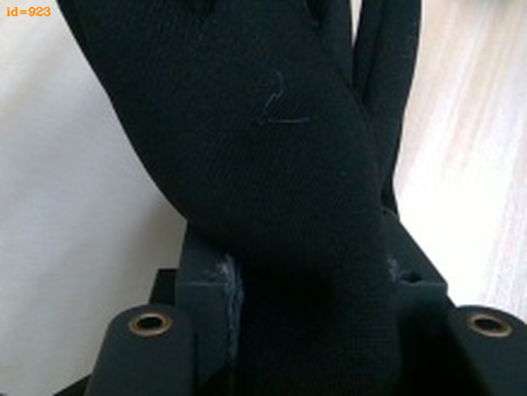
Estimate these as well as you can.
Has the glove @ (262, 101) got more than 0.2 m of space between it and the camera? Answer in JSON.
{"result": false}
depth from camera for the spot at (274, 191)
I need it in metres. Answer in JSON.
{"result_m": 0.088}
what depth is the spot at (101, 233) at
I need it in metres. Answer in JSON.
{"result_m": 0.171}
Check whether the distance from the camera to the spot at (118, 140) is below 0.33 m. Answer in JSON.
{"result": true}
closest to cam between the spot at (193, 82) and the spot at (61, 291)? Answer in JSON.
{"result": "spot at (193, 82)"}
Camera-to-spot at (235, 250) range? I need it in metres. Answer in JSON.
{"result_m": 0.090}
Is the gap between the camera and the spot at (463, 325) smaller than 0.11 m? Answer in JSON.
{"result": true}
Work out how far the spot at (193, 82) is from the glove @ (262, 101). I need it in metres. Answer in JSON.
{"result_m": 0.013}
